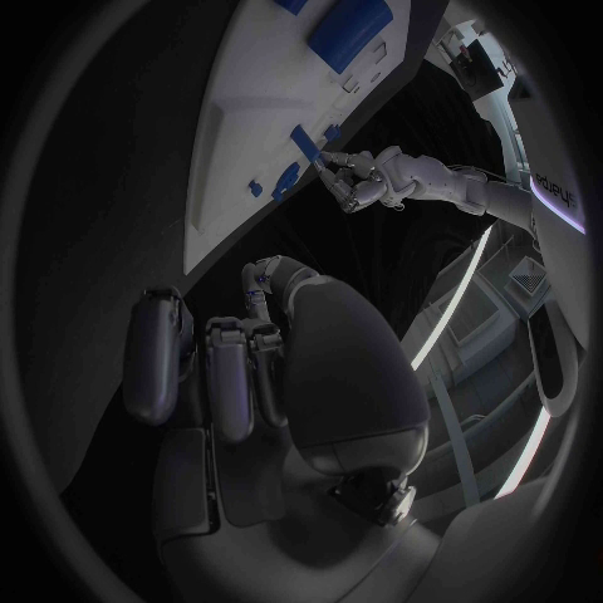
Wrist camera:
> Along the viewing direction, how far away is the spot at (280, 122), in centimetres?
12.1 cm
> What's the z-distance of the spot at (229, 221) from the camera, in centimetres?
24.1 cm
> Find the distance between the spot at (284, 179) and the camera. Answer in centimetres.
29.2 cm
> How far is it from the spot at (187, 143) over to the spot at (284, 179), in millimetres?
240 mm
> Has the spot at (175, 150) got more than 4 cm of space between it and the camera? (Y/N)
Y
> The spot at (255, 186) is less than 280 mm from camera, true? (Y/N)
Y
